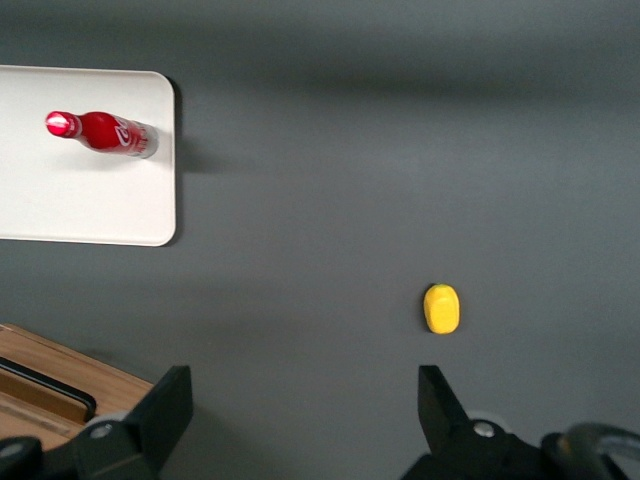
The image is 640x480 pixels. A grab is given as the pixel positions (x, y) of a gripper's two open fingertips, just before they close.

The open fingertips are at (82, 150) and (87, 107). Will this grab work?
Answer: Yes

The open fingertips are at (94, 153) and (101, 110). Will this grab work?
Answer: No

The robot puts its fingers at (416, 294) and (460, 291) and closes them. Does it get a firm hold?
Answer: Yes

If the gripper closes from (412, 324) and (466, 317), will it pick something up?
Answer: Yes

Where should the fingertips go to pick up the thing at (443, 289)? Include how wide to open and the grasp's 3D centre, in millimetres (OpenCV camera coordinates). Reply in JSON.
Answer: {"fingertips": [[416, 305], [460, 305]], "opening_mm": 69, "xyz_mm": [181, 103, 612]}

